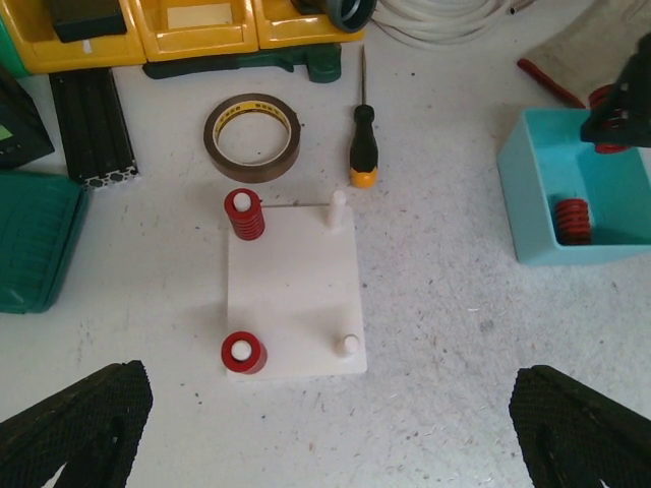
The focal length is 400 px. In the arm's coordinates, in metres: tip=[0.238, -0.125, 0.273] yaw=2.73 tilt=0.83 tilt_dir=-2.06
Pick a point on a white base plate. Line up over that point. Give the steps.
White base plate: pixel (292, 277)
Where the gripper would land: (313, 402)
Error right in the picture: about -0.020 m
Error up in the picture: about 0.107 m
Picture right, in the arm's axes = (cos(yaw), sin(yaw)) = (cos(2.73), sin(2.73)) = (-0.916, 0.400)
Picture up, in the arm's axes = (-sin(yaw), cos(yaw)) = (-0.400, -0.916)
Move = error right * picture right + error up * picture up = -0.020 * (-0.916, 0.400) + 0.107 * (-0.400, -0.916) = (-0.024, -0.106) m
Goal = tip + move = (0.238, -0.125) + (-0.024, -0.106) = (0.214, -0.231) m
Distance to move = sqrt((-0.024)^2 + (-0.106)^2) = 0.109 m
Lined up already (within 0.02 m)? 0.109 >= 0.02, so no
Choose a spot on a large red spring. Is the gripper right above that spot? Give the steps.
Large red spring: pixel (615, 122)
Where the gripper would land: (313, 402)
Error right in the picture: about 0.231 m
Error up in the picture: about 0.202 m
Picture right, in the arm's axes = (cos(yaw), sin(yaw)) = (cos(2.73), sin(2.73)) = (-0.916, 0.400)
Picture up, in the arm's axes = (-sin(yaw), cos(yaw)) = (-0.400, -0.916)
Move = error right * picture right + error up * picture up = 0.231 * (-0.916, 0.400) + 0.202 * (-0.400, -0.916) = (-0.292, -0.093) m
Goal = tip + move = (0.238, -0.125) + (-0.292, -0.093) = (-0.054, -0.218) m
Distance to move = sqrt((-0.292)^2 + (-0.093)^2) = 0.306 m
Lined up (within 0.02 m)? 0.306 >= 0.02, so no
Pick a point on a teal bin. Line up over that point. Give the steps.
Teal bin: pixel (617, 197)
Where the gripper would land: (313, 402)
Error right in the picture: about 0.297 m
Error up in the picture: about 0.186 m
Picture right, in the arm's axes = (cos(yaw), sin(yaw)) = (cos(2.73), sin(2.73)) = (-0.916, 0.400)
Picture up, in the arm's axes = (-sin(yaw), cos(yaw)) = (-0.400, -0.916)
Move = error right * picture right + error up * picture up = 0.297 * (-0.916, 0.400) + 0.186 * (-0.400, -0.916) = (-0.346, -0.052) m
Goal = tip + move = (0.238, -0.125) + (-0.346, -0.052) = (-0.108, -0.177) m
Distance to move = sqrt((-0.346)^2 + (-0.052)^2) = 0.350 m
Lined up already (within 0.02 m)? 0.350 >= 0.02, so no
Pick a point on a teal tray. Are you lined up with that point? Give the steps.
Teal tray: pixel (44, 207)
Where the gripper would land: (313, 402)
Error right in the picture: about -0.235 m
Error up in the picture: about 0.154 m
Picture right, in the arm's axes = (cos(yaw), sin(yaw)) = (cos(2.73), sin(2.73)) = (-0.916, 0.400)
Picture up, in the arm's axes = (-sin(yaw), cos(yaw)) = (-0.400, -0.916)
Move = error right * picture right + error up * picture up = -0.235 * (-0.916, 0.400) + 0.154 * (-0.400, -0.916) = (0.154, -0.235) m
Goal = tip + move = (0.238, -0.125) + (0.154, -0.235) = (0.392, -0.360) m
Distance to move = sqrt(0.154^2 + (-0.235)^2) = 0.281 m
Lined up (within 0.02 m)? 0.281 >= 0.02, so no
